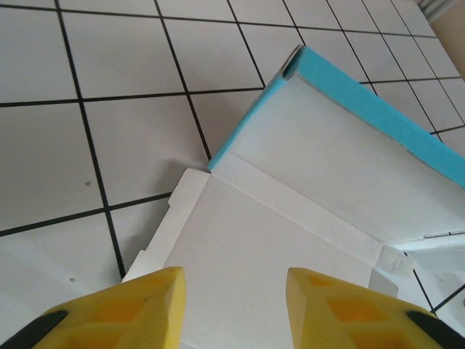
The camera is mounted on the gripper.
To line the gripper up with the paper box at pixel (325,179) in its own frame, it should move 0.080 m right and 0.043 m down.
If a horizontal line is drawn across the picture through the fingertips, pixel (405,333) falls below it.
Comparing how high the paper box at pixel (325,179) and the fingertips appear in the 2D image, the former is higher.
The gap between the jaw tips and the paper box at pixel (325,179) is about 0.181 m.
